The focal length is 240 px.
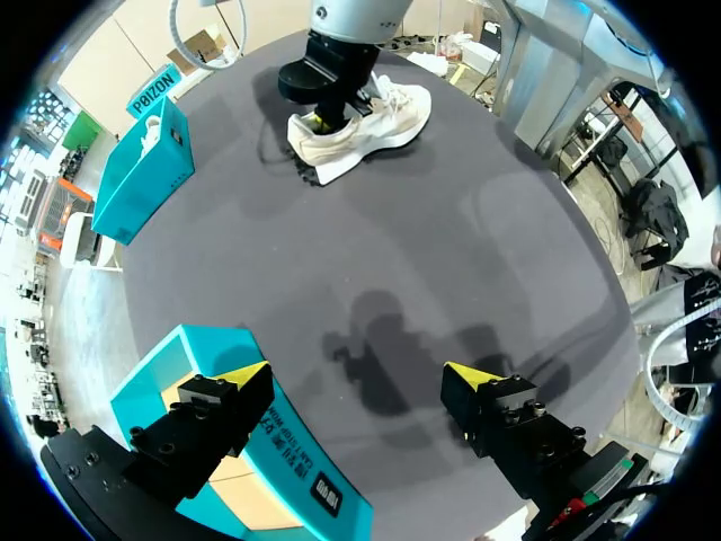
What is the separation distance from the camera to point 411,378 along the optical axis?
29.5 centimetres

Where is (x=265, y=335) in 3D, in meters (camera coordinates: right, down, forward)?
(-0.139, 0.089, 0.328)

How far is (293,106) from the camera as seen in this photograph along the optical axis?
1.442ft

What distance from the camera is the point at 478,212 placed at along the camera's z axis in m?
0.335

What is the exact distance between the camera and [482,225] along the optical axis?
330 millimetres

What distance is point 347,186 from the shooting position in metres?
0.368

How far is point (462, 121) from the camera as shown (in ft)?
1.247

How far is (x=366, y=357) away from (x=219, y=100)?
83.4 cm

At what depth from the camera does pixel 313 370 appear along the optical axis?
0.311 meters

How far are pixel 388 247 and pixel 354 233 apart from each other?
5.4 cm

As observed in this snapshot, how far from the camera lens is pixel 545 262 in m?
0.304

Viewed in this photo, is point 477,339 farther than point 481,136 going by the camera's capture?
No

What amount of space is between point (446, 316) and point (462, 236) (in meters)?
0.122

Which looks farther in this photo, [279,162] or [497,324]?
[279,162]

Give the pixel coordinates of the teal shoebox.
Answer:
[295,480]

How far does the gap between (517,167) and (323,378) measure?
19.53 inches

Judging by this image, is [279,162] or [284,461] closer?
[284,461]

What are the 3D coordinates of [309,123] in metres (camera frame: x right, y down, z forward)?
(-0.078, -0.241, 0.317)
